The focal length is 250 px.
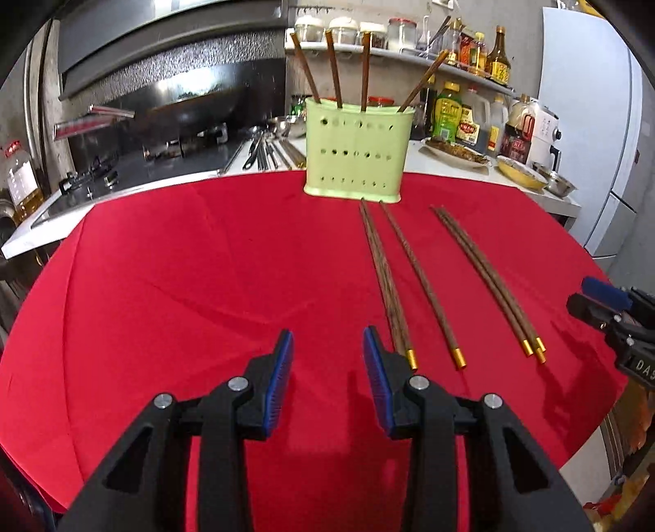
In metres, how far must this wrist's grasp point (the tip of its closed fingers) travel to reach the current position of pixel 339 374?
0.04

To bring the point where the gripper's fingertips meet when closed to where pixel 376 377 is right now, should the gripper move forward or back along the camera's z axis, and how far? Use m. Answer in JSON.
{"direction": "back", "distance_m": 0.042}

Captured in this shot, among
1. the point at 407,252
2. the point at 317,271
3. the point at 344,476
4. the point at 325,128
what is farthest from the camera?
the point at 325,128

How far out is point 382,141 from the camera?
0.28 m

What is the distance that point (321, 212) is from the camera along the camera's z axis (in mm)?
312

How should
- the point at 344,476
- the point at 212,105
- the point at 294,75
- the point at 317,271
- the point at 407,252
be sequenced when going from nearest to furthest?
the point at 344,476 → the point at 317,271 → the point at 407,252 → the point at 212,105 → the point at 294,75

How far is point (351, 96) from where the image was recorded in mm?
678

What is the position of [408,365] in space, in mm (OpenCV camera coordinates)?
(31, 34, 89)

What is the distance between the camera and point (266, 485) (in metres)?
0.10

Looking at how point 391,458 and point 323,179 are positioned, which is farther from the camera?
point 323,179

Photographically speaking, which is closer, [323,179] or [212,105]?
[323,179]

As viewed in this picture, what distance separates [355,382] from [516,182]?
723 mm

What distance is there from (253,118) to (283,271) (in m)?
0.71

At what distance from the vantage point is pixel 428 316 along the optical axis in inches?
7.83

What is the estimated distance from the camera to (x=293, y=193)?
348mm

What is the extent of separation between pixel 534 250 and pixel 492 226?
0.267 feet

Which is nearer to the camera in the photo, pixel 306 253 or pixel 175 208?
pixel 306 253

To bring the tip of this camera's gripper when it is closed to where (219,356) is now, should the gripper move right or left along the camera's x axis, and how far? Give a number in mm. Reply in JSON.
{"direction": "left", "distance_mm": 77}

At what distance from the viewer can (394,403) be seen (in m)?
0.07

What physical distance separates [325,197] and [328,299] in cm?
18.7

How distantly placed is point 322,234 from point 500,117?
91.3 cm

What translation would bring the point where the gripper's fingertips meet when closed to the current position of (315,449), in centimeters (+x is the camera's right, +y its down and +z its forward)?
(-0.6, 6.8, -0.7)

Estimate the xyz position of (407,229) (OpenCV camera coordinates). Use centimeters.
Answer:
(9.8, -5.7, 29.4)

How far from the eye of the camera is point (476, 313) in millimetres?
201

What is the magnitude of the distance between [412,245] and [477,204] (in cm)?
21.6

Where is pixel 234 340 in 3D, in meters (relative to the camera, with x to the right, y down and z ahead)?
(-0.069, 0.048, 0.176)

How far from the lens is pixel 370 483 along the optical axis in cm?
10.7
